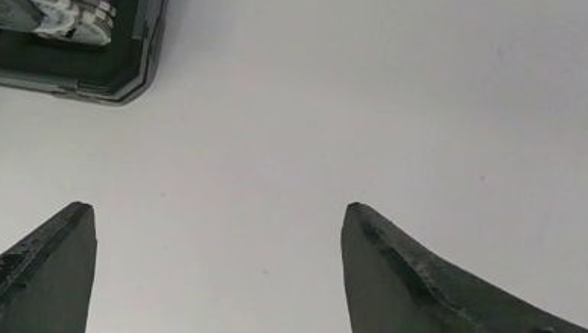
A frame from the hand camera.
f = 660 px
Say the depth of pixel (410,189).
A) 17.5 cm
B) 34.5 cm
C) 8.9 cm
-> B) 34.5 cm
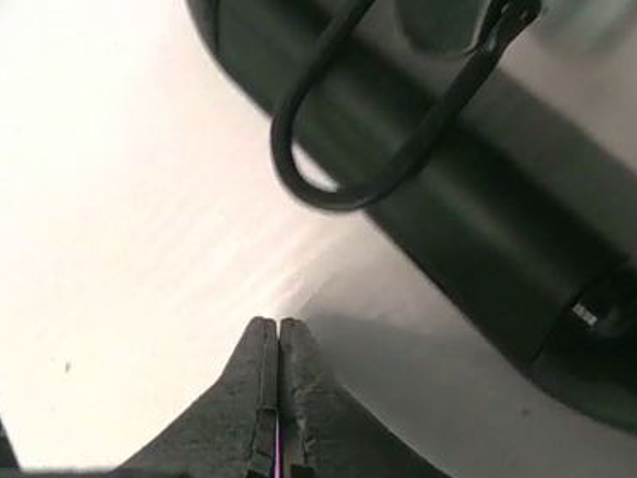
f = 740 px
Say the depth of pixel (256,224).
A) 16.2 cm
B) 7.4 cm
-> A) 16.2 cm
